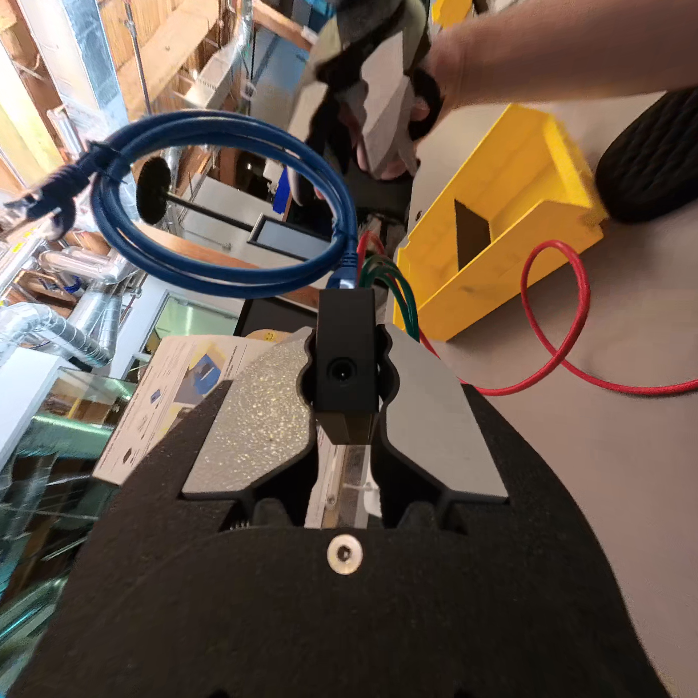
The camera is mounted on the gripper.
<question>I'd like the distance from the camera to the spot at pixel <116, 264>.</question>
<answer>2836 millimetres</answer>
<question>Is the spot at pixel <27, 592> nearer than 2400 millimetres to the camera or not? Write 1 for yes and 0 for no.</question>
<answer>0</answer>
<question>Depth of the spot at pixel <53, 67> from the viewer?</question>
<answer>1948 millimetres</answer>
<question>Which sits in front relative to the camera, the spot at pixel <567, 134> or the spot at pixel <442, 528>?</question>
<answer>the spot at pixel <442, 528></answer>
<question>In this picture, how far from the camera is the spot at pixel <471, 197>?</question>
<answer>492 millimetres</answer>
